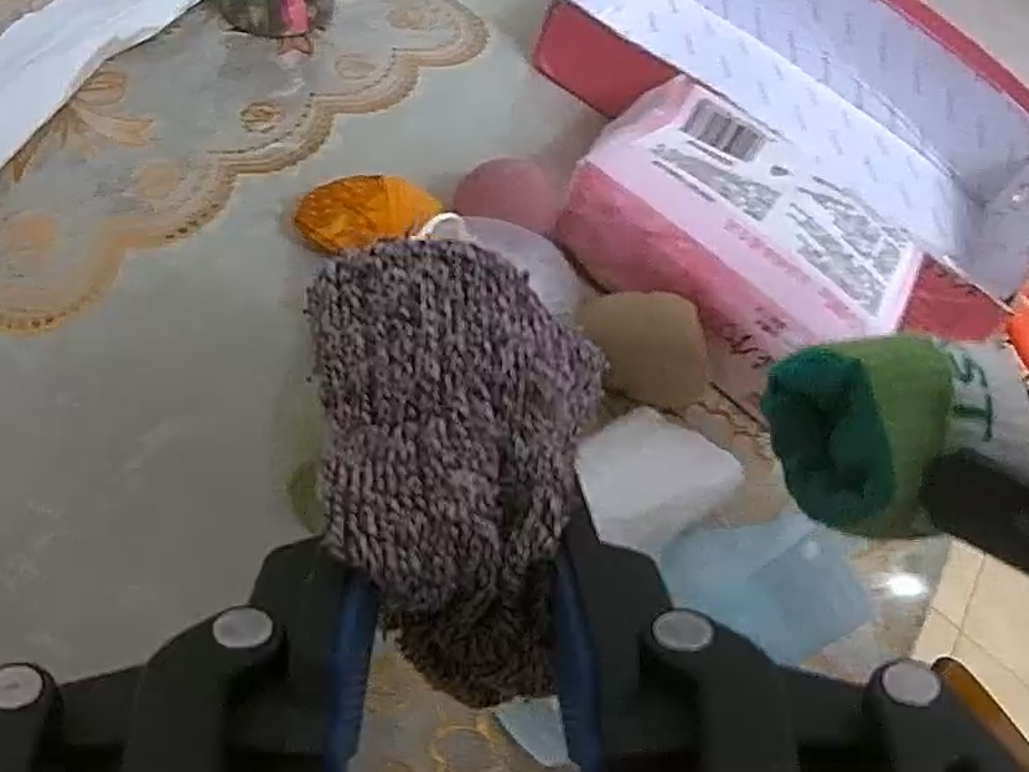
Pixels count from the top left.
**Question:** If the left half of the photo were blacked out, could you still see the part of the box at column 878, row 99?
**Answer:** Yes.

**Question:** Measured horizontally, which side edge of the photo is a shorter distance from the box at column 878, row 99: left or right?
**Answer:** Right.

